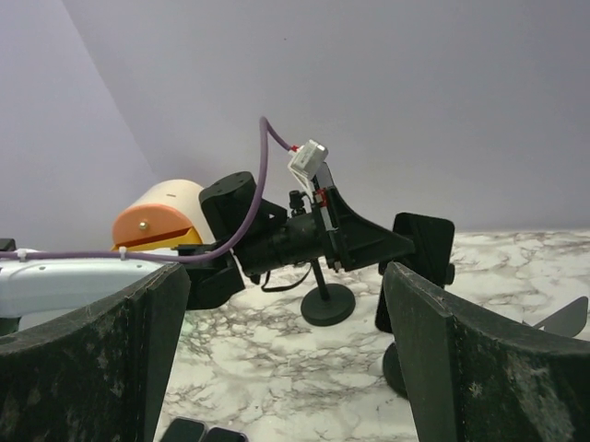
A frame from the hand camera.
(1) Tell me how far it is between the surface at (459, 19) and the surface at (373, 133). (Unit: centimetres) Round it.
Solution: 26 cm.
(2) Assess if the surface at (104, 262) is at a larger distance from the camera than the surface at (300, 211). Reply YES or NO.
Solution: NO.
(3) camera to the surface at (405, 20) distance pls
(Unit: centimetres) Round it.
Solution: 65 cm.
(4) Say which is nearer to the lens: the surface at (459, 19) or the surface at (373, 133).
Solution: The surface at (459, 19).
